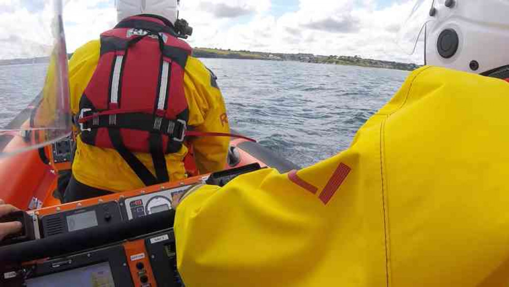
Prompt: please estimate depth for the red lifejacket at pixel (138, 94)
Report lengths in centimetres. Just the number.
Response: 176.5

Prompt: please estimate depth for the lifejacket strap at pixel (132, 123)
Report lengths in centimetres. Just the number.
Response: 177.6

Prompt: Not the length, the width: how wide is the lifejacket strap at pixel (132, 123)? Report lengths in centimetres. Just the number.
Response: 4.7

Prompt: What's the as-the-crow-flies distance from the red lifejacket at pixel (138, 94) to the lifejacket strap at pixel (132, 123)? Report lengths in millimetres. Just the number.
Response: 85

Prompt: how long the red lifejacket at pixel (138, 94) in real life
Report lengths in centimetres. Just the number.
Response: 47.0

